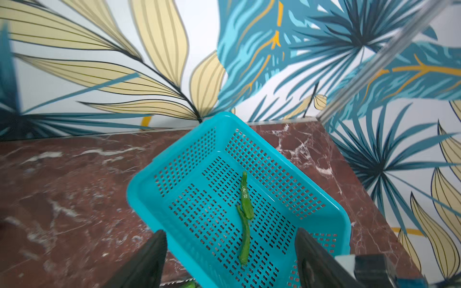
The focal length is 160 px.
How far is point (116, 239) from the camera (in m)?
0.288
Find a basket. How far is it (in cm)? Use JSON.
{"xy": [184, 159], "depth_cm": 33.0}
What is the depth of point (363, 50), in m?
0.480
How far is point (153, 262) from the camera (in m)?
0.079
